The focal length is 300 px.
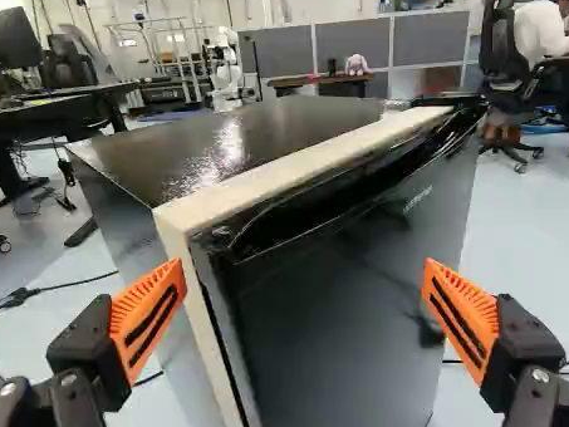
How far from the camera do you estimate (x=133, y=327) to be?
0.13 m

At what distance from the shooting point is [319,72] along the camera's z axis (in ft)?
10.69

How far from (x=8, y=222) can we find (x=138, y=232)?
2.69 meters

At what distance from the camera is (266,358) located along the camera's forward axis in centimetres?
22.0

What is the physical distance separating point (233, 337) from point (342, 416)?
0.719ft

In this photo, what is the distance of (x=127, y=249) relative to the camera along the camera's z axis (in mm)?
354

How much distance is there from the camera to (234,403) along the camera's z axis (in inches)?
10.87

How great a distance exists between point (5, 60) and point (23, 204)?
134.8 cm

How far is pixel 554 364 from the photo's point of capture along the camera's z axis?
0.10 m

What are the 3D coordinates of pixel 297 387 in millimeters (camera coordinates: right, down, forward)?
(11, 145, 256)

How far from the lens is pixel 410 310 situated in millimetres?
399

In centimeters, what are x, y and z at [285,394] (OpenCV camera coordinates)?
(0.2, 14.7, 25.0)

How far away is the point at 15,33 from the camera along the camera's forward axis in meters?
1.54

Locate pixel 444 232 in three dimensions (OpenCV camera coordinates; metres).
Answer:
(0.227, 0.028, 0.414)

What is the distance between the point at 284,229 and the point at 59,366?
0.13 metres

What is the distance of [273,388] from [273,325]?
0.198 feet

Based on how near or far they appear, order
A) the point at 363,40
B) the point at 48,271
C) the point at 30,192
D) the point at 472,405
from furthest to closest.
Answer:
the point at 363,40 → the point at 30,192 → the point at 48,271 → the point at 472,405

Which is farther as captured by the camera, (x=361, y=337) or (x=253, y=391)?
(x=361, y=337)

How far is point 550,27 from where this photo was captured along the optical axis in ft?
5.28

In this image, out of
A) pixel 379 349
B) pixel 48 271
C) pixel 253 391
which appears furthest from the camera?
pixel 48 271

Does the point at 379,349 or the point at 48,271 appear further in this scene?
the point at 48,271

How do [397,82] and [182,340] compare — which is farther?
[397,82]

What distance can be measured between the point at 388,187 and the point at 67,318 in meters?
1.50
